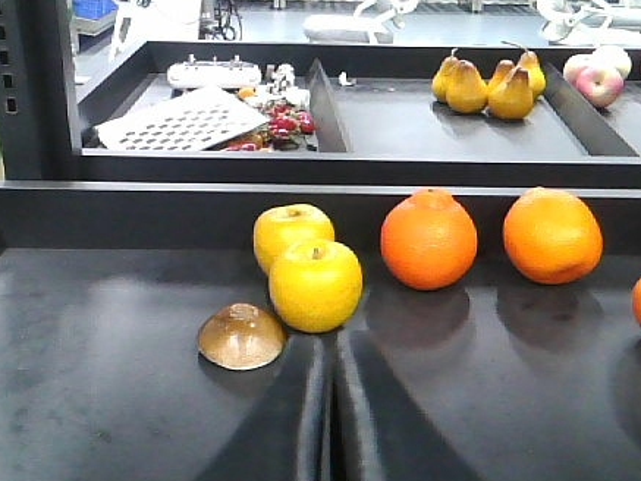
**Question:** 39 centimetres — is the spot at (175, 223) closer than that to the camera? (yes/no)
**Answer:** no

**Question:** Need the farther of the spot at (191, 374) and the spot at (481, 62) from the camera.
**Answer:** the spot at (481, 62)

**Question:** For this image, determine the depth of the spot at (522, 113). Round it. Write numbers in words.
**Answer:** one hundred nineteen centimetres

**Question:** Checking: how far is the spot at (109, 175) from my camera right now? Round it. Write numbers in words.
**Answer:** eighty-three centimetres

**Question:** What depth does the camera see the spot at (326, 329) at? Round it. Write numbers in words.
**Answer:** sixty-two centimetres

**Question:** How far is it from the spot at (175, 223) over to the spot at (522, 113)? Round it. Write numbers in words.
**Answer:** sixty-eight centimetres

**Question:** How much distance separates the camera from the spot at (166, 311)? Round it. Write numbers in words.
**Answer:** sixty-five centimetres

